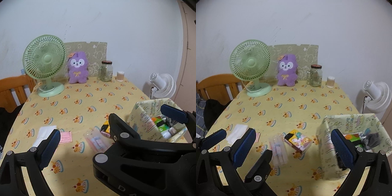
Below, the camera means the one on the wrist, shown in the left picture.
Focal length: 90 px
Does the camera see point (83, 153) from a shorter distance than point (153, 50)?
Yes
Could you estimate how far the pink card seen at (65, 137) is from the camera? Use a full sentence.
In this image, the depth of the pink card seen at (65, 137) is roughly 248 mm.
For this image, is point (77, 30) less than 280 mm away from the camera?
No
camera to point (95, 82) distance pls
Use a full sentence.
The distance between the lens and point (95, 82) is 626 mm.
